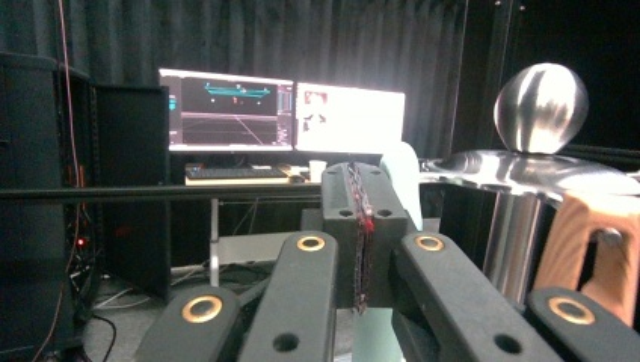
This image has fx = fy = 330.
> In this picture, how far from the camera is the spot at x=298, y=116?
1.650 m
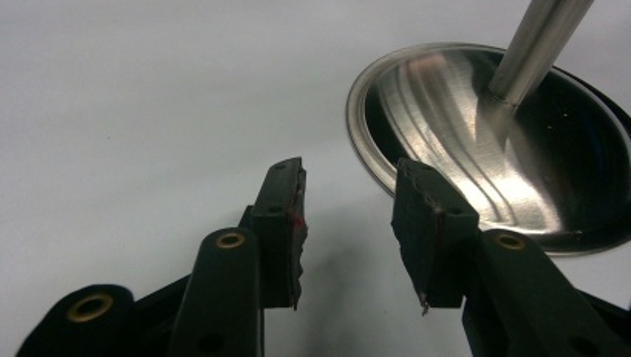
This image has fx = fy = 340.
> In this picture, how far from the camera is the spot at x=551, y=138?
0.156 m
